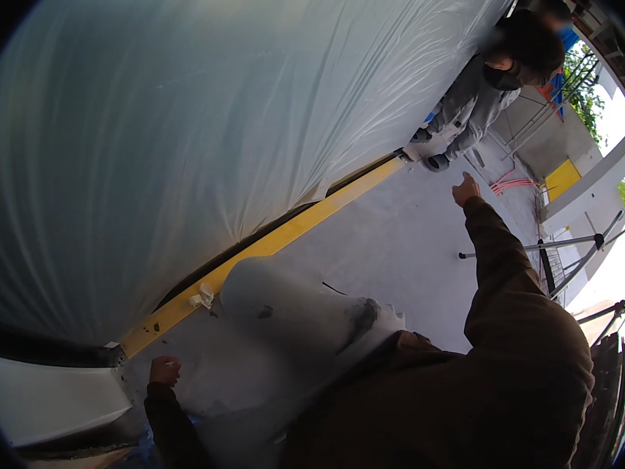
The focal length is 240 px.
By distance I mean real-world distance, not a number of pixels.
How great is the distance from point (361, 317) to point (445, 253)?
3.064ft

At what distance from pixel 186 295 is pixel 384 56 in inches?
33.31

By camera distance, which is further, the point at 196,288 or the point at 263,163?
the point at 196,288

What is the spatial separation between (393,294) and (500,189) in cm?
214.2

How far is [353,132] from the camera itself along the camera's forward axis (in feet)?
2.246

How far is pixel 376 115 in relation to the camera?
26.54 inches

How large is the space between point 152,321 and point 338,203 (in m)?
0.860

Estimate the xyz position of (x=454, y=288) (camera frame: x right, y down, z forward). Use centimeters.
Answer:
(68.7, 25.9, 99.5)

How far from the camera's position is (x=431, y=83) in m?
0.723

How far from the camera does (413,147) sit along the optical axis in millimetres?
1450

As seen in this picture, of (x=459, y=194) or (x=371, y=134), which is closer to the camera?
(x=459, y=194)

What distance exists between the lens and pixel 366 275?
89.2cm

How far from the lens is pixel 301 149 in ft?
1.841

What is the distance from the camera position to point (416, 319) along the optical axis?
85.9 centimetres

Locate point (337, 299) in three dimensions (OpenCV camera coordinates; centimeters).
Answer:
(3.9, 10.1, 36.4)

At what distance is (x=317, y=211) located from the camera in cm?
98.2

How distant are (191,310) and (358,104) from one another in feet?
2.512

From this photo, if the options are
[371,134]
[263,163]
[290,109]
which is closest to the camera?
[290,109]

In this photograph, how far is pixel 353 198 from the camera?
1071mm

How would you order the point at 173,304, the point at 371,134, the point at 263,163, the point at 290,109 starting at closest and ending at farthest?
the point at 290,109
the point at 263,163
the point at 173,304
the point at 371,134

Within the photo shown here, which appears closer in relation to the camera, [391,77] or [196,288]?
[391,77]

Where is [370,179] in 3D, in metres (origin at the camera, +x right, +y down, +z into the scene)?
(0.295, -0.285, 1.188)

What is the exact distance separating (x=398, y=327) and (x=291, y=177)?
47.0 cm
